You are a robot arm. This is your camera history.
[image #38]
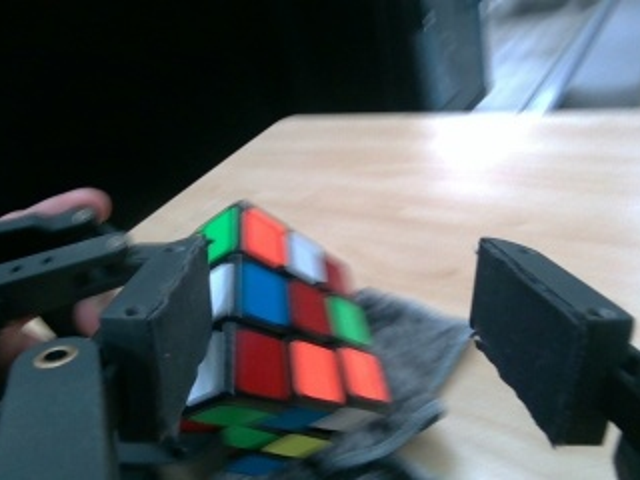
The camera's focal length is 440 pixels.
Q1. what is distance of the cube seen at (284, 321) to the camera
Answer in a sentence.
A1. It's 4.8 inches away.

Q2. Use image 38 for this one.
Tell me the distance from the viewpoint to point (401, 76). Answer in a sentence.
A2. It's about 55.1 inches away.

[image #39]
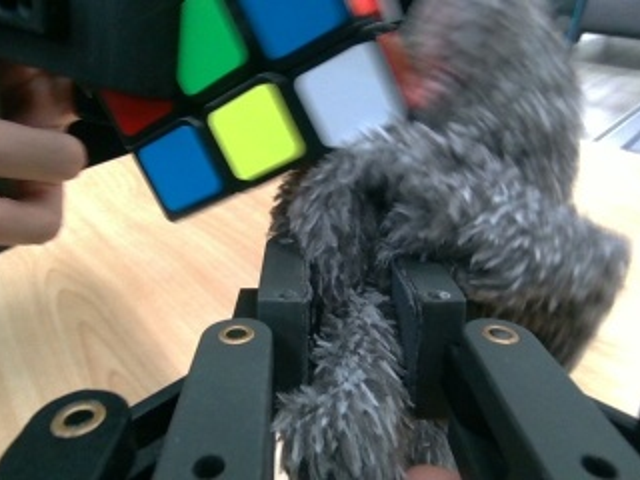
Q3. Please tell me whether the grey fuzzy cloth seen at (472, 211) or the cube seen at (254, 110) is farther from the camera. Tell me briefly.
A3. The grey fuzzy cloth, by depth.

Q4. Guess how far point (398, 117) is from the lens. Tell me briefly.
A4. Looks like 3.2 inches.

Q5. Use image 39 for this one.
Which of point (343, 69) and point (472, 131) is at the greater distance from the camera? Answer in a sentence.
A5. That's point (472, 131).

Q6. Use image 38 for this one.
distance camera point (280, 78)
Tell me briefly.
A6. Maybe 57.5 inches.

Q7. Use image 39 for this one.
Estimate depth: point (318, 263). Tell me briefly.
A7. 3.4 inches from the camera.

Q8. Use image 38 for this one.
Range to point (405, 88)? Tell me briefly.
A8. 56.0 inches, roughly.

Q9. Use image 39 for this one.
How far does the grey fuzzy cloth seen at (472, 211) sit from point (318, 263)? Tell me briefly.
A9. 1.6 inches or so.

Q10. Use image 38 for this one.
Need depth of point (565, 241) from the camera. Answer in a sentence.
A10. I'd say 11.7 inches.

